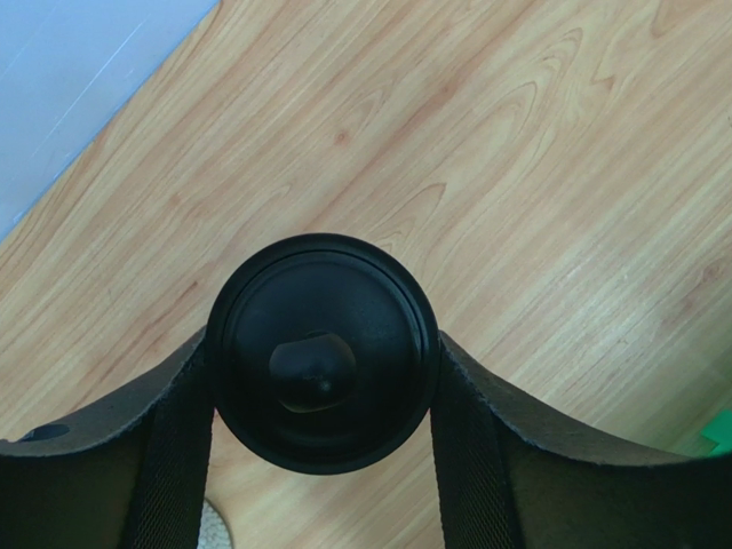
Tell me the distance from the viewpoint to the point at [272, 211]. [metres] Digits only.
0.242
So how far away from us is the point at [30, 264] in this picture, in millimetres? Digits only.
249
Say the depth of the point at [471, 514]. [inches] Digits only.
4.0
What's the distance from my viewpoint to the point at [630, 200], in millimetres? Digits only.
231
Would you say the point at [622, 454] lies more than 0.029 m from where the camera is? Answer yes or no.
Yes
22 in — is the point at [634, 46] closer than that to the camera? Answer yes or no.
Yes
